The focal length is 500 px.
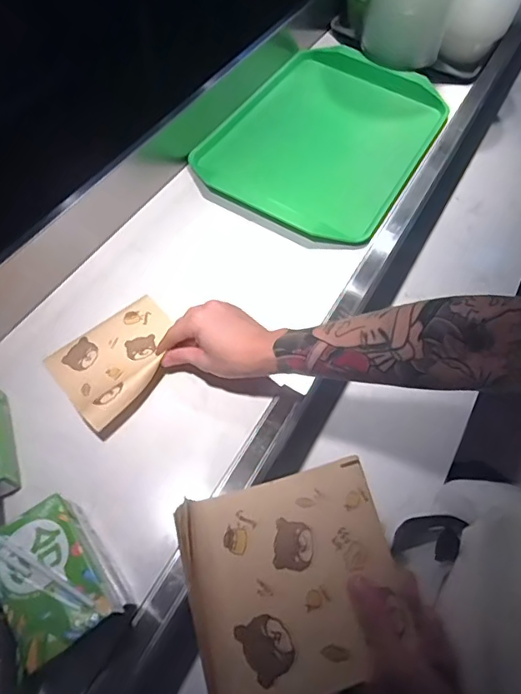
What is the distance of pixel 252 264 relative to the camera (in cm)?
67.9

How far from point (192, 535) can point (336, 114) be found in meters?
0.714

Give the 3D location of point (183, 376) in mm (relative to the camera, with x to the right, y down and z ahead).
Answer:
(-85, 30, 580)

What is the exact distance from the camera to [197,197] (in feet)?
2.338

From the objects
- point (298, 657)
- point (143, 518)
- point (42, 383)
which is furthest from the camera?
point (42, 383)

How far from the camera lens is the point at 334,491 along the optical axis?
398 mm

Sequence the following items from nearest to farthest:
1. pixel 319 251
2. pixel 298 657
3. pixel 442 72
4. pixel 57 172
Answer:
pixel 298 657 < pixel 319 251 < pixel 442 72 < pixel 57 172

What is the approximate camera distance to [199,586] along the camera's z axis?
1.175 ft

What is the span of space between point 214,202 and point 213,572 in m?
0.503

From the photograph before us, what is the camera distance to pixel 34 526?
432 mm

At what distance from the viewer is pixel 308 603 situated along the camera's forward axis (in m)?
0.362

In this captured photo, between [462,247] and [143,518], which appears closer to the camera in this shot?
[143,518]

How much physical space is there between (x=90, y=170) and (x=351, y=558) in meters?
1.096

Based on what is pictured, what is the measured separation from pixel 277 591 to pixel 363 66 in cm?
85.0

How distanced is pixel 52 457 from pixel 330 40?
0.884m

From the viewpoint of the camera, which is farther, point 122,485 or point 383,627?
point 122,485

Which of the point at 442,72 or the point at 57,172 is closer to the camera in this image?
the point at 442,72

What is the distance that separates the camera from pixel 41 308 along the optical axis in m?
0.609

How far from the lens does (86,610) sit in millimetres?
401

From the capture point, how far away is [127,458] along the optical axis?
54.3 cm

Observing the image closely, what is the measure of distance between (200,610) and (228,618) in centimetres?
1.9

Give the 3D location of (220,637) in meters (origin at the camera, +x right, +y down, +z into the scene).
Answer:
(-0.024, 0.182, 0.338)

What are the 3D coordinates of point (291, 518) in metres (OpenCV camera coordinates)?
(0.025, 0.129, 0.394)
